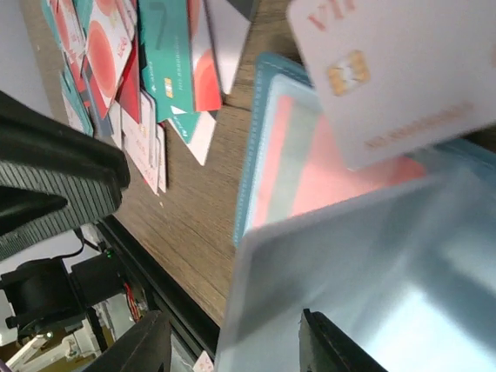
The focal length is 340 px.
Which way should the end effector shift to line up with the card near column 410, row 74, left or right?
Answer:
right
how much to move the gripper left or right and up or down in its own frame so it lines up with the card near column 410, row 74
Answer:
right 0.043 m; up 0.066 m
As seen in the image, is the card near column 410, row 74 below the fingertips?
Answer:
no
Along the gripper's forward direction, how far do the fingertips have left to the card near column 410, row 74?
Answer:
about 0.019 m
